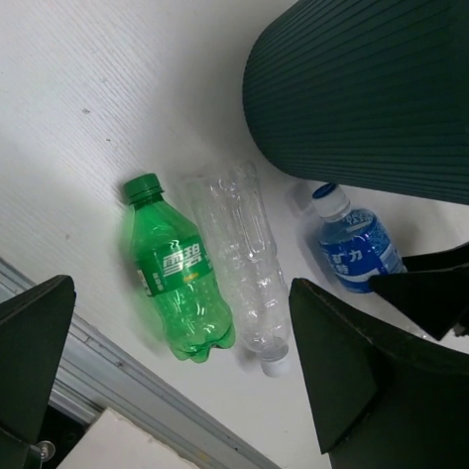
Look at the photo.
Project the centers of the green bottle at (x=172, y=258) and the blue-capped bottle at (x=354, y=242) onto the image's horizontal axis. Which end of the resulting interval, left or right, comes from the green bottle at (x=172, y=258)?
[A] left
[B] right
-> [A]
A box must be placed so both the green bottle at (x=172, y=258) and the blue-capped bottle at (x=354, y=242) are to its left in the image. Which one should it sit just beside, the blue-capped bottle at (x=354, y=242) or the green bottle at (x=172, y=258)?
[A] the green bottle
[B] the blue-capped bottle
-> [B]
